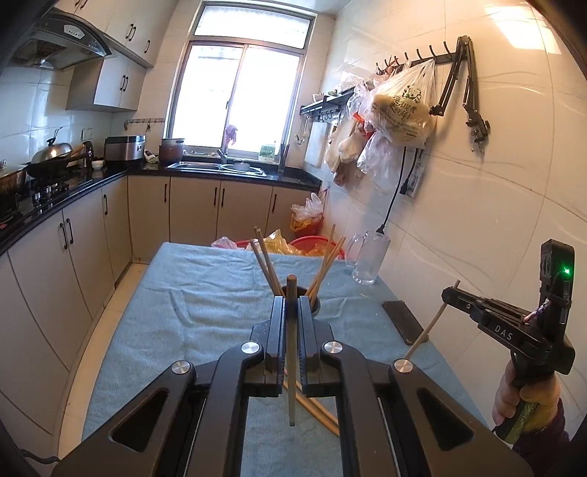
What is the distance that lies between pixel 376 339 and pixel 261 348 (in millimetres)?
455

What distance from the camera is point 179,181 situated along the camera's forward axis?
1.351 metres

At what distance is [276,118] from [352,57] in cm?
93.2

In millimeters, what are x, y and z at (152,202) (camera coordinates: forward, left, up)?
(1362, 989, 300)

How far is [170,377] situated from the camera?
0.189 feet

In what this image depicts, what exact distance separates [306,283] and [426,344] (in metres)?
0.360

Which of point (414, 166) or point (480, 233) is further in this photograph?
point (414, 166)

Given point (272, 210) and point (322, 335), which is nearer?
point (322, 335)

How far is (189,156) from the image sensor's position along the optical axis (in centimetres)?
174.2

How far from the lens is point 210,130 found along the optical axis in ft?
5.843

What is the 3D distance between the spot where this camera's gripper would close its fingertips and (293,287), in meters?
0.010

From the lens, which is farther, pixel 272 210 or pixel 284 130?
pixel 284 130

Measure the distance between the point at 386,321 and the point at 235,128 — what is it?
5.423 feet

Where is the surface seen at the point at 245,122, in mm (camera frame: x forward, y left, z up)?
(1807, 429, 1114)

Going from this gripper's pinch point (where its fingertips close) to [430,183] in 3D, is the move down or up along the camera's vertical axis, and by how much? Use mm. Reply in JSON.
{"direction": "up", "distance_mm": 242}

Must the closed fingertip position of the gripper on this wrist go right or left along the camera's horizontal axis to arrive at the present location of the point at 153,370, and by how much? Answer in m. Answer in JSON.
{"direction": "left", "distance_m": 0.217}

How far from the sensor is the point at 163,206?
139.5cm

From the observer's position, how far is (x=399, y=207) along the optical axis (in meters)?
0.791

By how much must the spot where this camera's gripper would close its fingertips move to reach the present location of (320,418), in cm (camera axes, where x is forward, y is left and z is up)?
(13.3, -4.2, -22.4)

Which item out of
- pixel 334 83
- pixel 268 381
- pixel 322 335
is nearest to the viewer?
pixel 268 381

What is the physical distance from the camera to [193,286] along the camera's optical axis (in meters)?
0.481

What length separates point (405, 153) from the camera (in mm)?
739

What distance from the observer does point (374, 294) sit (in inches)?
24.13

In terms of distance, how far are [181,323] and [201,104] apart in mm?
2012

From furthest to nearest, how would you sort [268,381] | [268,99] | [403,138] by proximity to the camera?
[268,99], [403,138], [268,381]

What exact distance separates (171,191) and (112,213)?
1.474 feet

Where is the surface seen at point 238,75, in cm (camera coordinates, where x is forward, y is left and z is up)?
(157.0, 48.4, 152.6)
